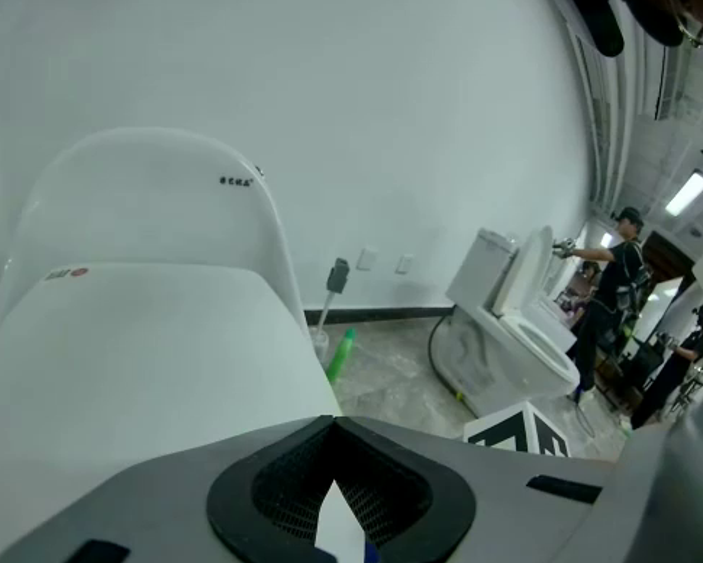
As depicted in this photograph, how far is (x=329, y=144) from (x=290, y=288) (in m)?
0.559

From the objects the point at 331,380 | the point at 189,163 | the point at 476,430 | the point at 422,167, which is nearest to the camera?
the point at 476,430

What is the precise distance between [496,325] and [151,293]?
101.1 centimetres

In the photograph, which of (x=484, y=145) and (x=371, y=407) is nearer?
(x=371, y=407)

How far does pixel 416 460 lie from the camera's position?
6.0 centimetres

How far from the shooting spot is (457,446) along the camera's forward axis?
0.226 feet

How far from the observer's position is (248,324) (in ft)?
0.747

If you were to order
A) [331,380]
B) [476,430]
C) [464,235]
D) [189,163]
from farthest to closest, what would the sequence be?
[464,235] > [331,380] > [189,163] > [476,430]

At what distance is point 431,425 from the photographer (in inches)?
28.44

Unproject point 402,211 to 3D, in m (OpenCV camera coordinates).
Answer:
(0.219, -0.304, 0.933)

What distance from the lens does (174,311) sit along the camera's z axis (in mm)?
190

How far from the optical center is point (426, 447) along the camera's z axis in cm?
6.9

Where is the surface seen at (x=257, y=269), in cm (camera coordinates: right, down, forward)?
(-14.7, -2.2, 32.4)

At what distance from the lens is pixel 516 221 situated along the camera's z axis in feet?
4.978

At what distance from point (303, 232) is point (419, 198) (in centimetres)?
53.8

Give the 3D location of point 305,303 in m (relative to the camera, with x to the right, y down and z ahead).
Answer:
(-0.198, 0.095, 0.914)

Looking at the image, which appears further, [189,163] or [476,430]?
[189,163]

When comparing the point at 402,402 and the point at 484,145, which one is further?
the point at 484,145

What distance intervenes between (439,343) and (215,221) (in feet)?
3.681

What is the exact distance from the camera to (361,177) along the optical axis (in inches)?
30.14

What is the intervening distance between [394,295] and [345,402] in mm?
661

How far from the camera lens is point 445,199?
1.025 metres

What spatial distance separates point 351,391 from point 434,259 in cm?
83.9
